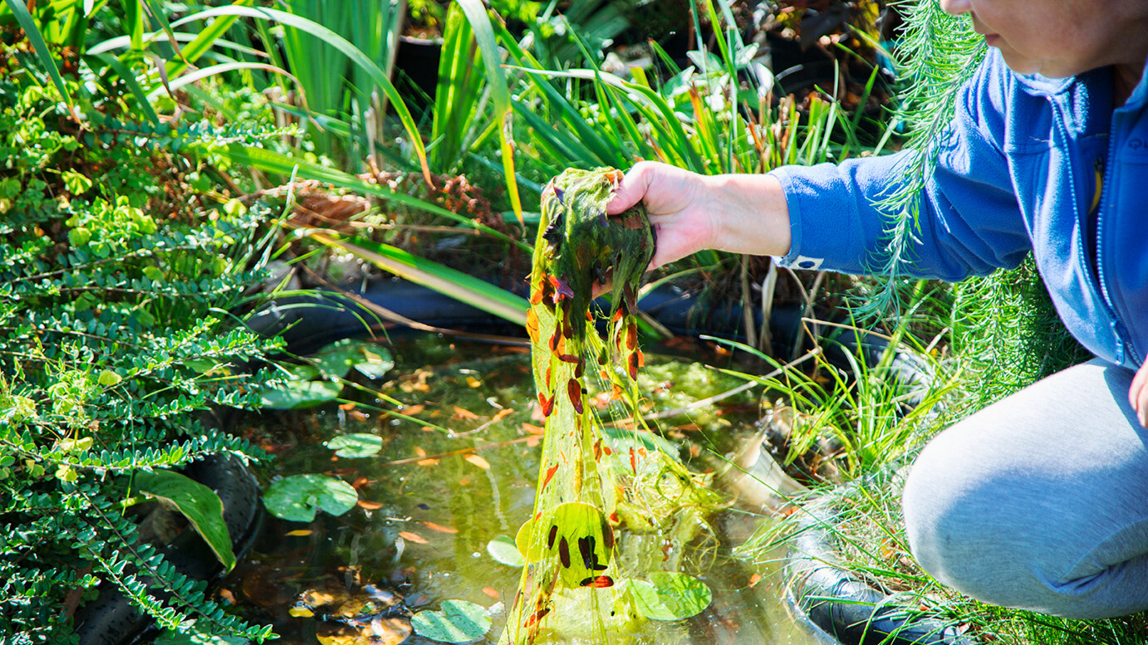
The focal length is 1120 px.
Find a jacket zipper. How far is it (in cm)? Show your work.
Location: (1099, 230)
Opposite edges: (1055, 99), (1120, 363)
Size in pixels = sqrt((1120 - 1055)**2 + (363 - 99)**2) = 272 px
Physical size ~ 27.1 cm
Distance = focal length * physical size / size in pixels = 1120 * 27.1 / 272 = 111.6 cm
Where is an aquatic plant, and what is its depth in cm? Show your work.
Location: (576, 434)
Opposite edges: (583, 173), (604, 637)
Size in pixels = sqrt((604 - 583)**2 + (637 - 173)**2) = 464 px
Physical size ~ 54.9 cm
Distance = focal length * physical size / size in pixels = 1120 * 54.9 / 464 = 132.5 cm
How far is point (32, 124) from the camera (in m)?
1.494
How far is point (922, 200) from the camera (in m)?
1.287
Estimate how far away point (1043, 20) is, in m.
1.037
